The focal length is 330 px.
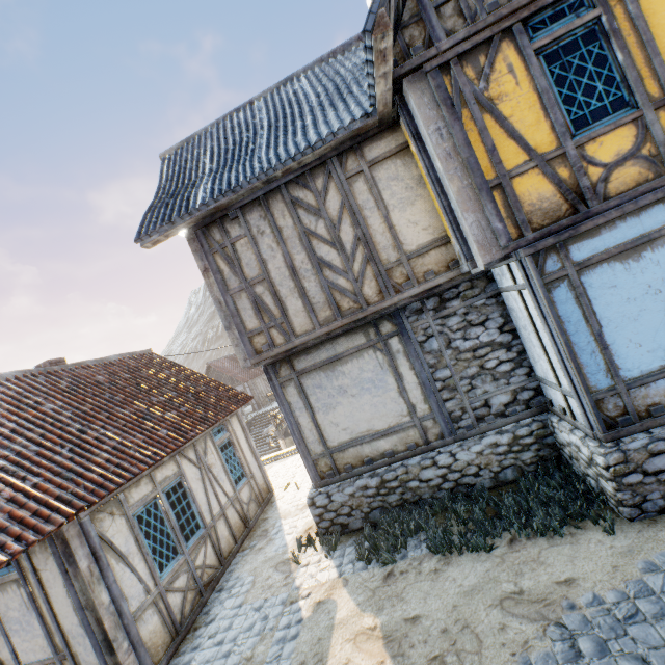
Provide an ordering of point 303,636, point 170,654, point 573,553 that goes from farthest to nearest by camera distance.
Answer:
point 170,654 > point 303,636 > point 573,553

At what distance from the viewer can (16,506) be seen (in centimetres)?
485

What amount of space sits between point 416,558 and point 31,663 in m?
6.31

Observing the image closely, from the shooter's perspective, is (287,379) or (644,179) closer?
(644,179)

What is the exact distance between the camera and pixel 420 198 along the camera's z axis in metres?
5.84

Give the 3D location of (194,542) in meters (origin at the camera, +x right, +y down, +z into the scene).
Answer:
(-2.89, 4.42, 6.98)

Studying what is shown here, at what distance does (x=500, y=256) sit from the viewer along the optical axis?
487 centimetres

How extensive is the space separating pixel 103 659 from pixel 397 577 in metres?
4.59

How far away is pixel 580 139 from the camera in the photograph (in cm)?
456

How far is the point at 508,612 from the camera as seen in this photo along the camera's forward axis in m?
4.04

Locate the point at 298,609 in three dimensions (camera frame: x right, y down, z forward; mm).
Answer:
(-557, 4571, 5488)

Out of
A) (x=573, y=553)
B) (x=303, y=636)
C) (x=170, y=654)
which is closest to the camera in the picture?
(x=573, y=553)

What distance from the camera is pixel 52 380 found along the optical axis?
8195mm

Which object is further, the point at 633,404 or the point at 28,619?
the point at 28,619

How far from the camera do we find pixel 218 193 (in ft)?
19.4

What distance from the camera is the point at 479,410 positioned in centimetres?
650

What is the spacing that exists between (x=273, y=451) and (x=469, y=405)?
21.1 m

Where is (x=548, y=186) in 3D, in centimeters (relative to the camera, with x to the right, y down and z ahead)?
(305, -206, 470)

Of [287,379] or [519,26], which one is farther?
[287,379]

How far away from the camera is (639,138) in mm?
4469

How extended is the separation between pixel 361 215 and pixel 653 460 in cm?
556

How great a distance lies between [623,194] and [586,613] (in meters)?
5.17

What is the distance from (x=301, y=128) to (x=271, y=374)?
16.2 feet
